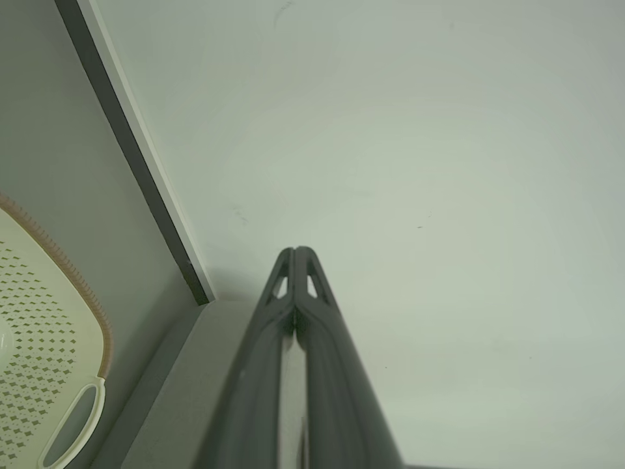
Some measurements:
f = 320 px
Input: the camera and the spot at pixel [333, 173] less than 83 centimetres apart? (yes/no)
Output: Yes.
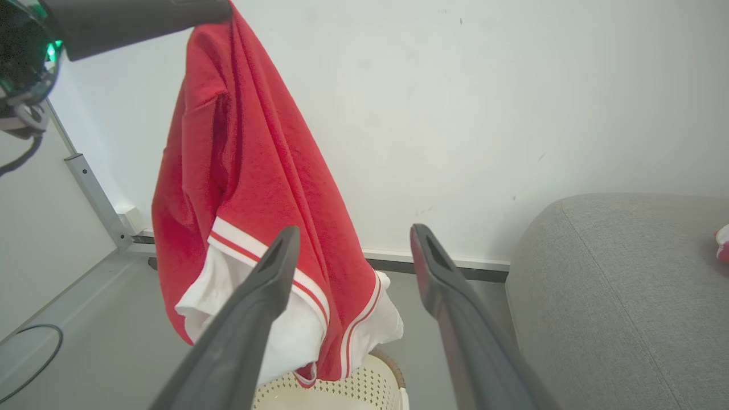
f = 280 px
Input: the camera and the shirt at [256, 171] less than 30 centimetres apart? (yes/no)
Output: Yes.
